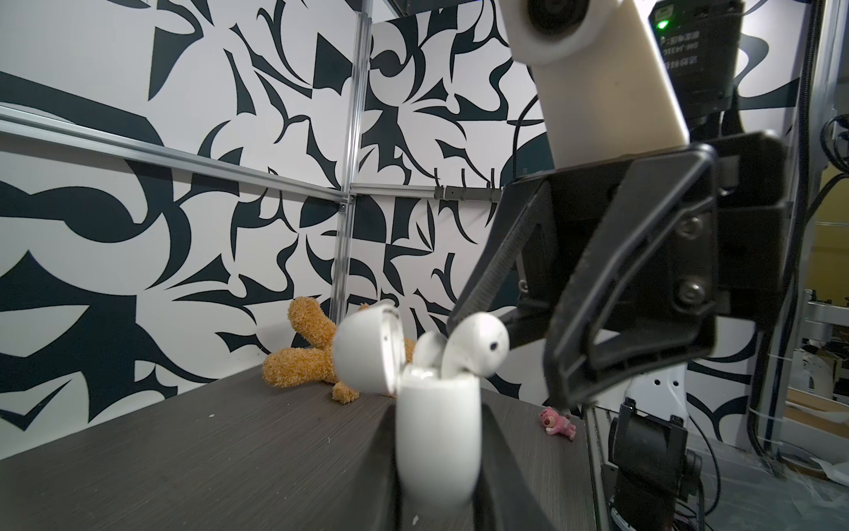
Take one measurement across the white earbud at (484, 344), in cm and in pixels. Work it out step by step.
Actual size ≈ 1.7 cm
Endpoints: (445, 346), (509, 343)
Size in the image = √((509 − 445)² + (346 − 343)²) = 64 px
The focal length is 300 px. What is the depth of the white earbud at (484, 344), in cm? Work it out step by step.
Distance = focal length × actual size ÷ size in the image = 300 × 1.7 ÷ 64 = 8.0 cm
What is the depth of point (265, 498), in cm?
36.6
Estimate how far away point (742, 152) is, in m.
0.097
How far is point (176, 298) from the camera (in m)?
0.571
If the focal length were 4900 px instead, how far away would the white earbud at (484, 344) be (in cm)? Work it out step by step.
Distance = focal length × actual size ÷ size in the image = 4900 × 1.7 ÷ 64 = 130.2 cm
